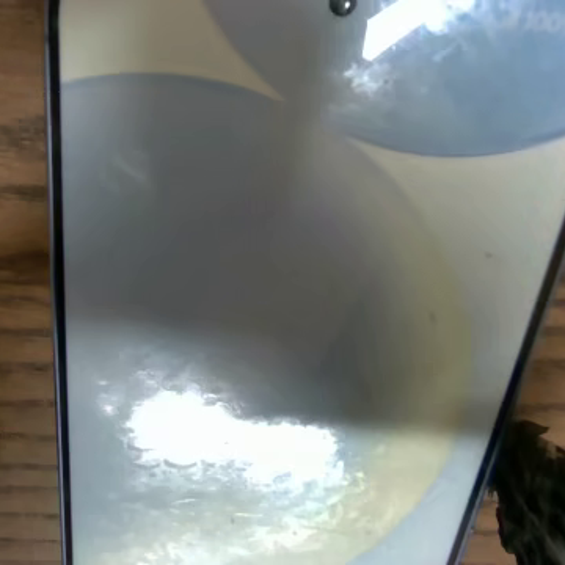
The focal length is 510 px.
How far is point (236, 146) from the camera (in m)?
0.073
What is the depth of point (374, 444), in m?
0.092
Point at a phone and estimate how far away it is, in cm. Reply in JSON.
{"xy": [325, 156], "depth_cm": 7.3}
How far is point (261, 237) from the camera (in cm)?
7.8
